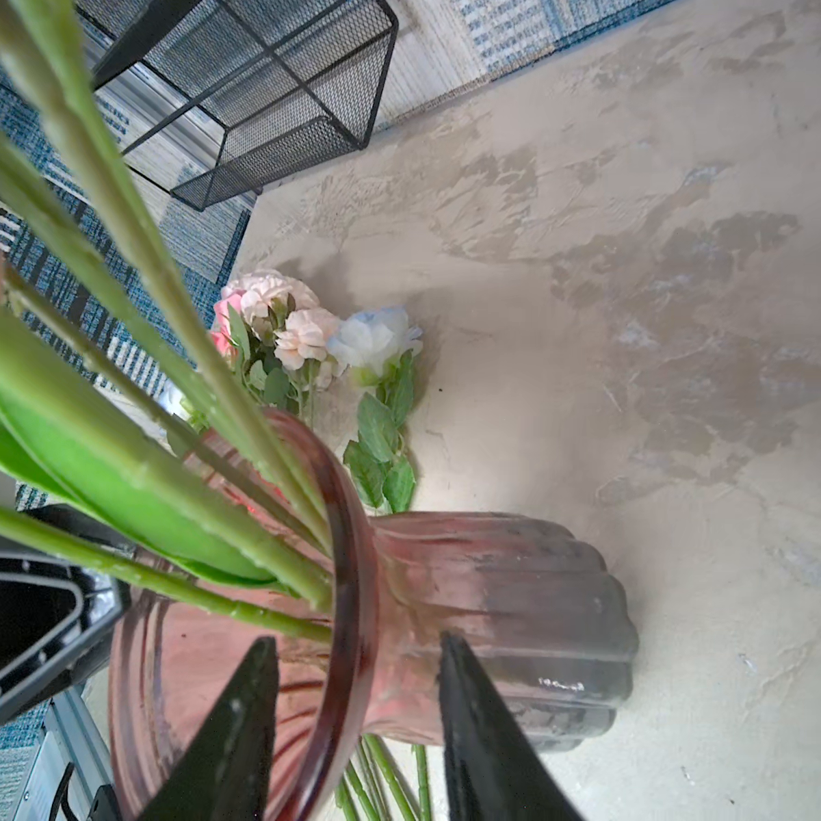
**Does the rose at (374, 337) exceed the width that fits between gripper fingers opened to 3 centimetres? (yes/no)**
Yes

**Considering the location of the pale bloom at (310, 326), what displacement along the camera's left/right, up/down and forward/back would the rose at (374, 337) need to reach it? Use cm.**
5.7 to the left, then 1.9 up, then 7.2 forward

